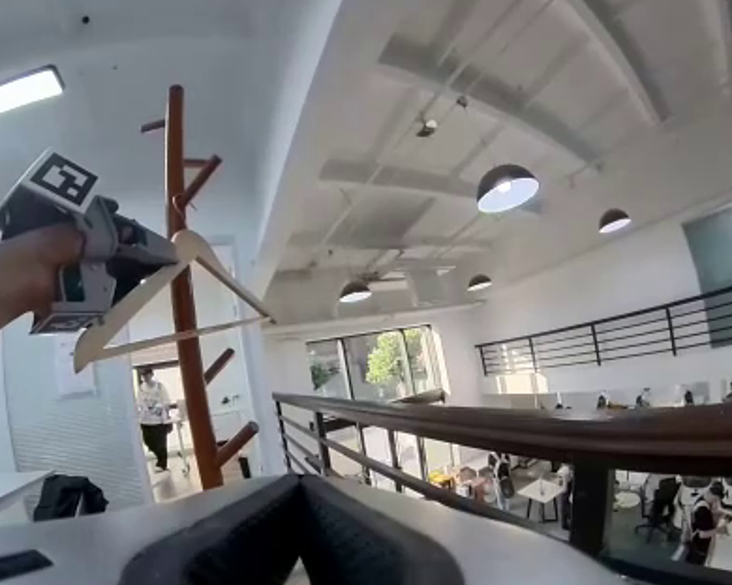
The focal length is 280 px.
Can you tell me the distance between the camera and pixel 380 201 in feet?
13.790

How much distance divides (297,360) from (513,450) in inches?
200.71

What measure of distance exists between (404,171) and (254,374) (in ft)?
10.798

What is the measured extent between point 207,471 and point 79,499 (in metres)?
1.081

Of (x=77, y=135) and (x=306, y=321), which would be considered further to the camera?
(x=306, y=321)

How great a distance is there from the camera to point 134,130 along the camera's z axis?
1.931 meters

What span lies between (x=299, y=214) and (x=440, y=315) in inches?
223.21

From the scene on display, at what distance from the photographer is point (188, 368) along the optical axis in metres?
0.312

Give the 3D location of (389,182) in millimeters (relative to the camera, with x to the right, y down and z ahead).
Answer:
(333, -1441, 3756)

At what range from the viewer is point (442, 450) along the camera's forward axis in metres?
6.308

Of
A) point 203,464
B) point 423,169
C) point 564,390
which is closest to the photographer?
point 203,464

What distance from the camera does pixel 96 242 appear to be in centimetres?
17.8

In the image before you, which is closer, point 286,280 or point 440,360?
point 286,280

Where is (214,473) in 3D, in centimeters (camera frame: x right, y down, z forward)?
(-18.8, 23.3, 28.3)

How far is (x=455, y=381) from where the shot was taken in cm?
653.7

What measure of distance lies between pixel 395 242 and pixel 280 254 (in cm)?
335.3

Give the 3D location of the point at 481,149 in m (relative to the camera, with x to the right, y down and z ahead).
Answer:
(1.575, -1.919, 3.699)

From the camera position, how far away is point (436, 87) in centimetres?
259.5

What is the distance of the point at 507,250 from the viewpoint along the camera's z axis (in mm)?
5967

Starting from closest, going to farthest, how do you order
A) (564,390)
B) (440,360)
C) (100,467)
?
(100,467) → (564,390) → (440,360)

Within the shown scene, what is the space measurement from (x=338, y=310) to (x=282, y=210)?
13.038ft

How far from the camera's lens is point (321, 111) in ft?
3.610

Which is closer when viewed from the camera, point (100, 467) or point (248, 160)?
point (100, 467)
